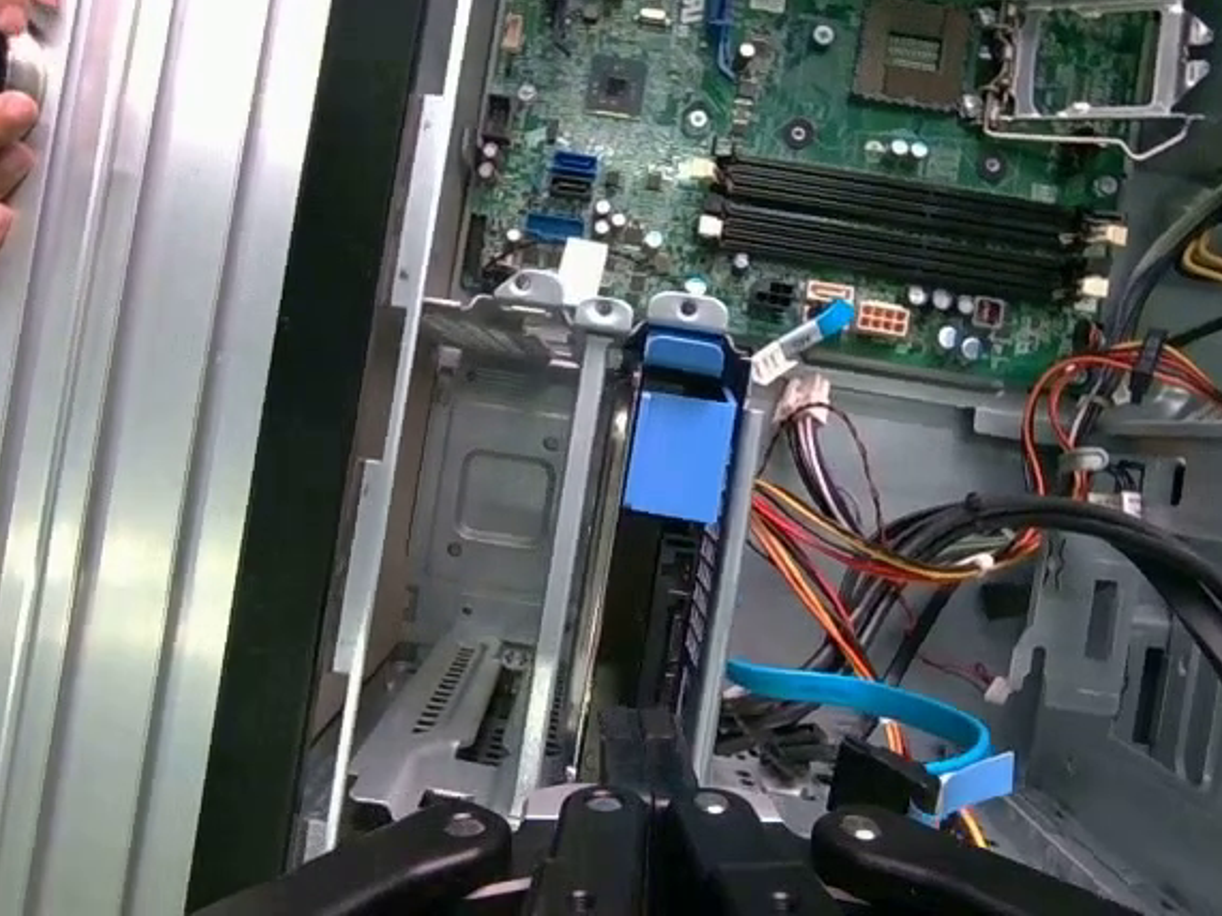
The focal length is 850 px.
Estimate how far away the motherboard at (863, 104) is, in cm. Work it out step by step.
True span ≈ 23.5 cm
Endpoints: (495, 46), (1127, 146)
Span in the image = √((1127 − 495)² + (146 − 46)²) = 640 px
Distance from the camera = focal length × true span ÷ span in the image = 850 × 23.5 ÷ 640 = 31.2 cm
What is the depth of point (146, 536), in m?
0.34
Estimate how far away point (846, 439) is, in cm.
33.1
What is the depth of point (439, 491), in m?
0.34
